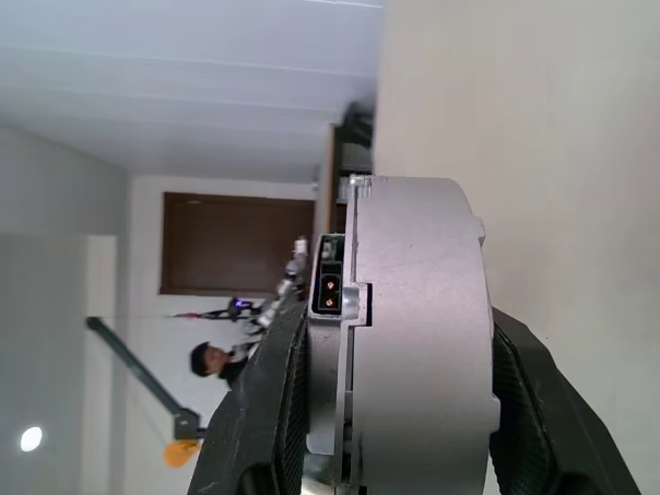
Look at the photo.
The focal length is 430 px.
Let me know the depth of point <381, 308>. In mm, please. Approx. 75 millimeters
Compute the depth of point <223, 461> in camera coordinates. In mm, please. Approx. 61 millimeters
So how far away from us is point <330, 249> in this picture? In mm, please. Approx. 99 millimeters
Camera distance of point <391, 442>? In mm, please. Approx. 72 millimeters
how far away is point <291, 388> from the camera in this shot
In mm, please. Approx. 72 millimeters
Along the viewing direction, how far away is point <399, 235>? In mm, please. Approx. 84 millimeters
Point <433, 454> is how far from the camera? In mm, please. Approx. 72 millimeters
